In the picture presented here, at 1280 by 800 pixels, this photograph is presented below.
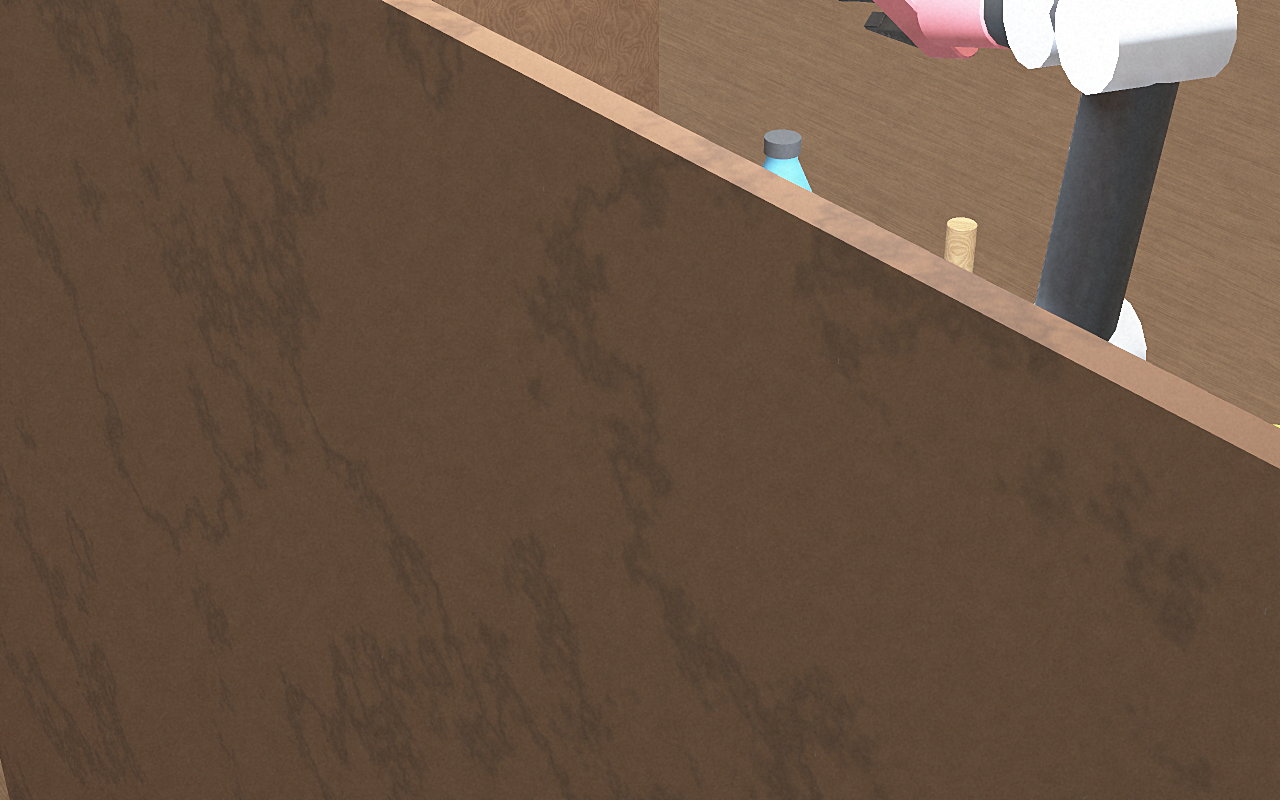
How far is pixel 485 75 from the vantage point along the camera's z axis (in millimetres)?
922

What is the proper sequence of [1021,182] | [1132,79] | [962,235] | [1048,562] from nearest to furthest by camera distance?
[1048,562] → [1132,79] → [962,235] → [1021,182]

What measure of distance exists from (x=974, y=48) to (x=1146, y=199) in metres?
0.328

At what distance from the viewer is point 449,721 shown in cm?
121.0

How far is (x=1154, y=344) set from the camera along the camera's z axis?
3.477 m

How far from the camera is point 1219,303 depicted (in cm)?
361.0

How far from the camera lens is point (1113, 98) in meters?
1.221

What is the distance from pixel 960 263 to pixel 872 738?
917 mm

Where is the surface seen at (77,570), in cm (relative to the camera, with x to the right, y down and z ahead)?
(-53.1, 16.1, 181.9)

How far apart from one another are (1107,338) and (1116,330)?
0.013 meters

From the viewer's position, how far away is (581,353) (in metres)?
0.933

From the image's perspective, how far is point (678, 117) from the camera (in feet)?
14.377

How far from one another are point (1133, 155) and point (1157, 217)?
9.163 ft

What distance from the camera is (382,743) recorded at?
4.319ft

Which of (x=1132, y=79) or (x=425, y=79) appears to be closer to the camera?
(x=425, y=79)

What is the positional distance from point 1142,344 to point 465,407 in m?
0.544

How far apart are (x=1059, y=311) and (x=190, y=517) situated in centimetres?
67.7

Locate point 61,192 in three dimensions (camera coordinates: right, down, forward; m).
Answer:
(-0.450, -0.161, 1.498)

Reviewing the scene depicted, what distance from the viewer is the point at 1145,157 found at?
1.247 m

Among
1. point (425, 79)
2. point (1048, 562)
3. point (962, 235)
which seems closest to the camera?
point (1048, 562)

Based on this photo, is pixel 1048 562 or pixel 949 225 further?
pixel 949 225

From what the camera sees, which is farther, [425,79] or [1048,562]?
[425,79]

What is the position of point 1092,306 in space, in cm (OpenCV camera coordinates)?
(31.0, -6.4, 131.9)
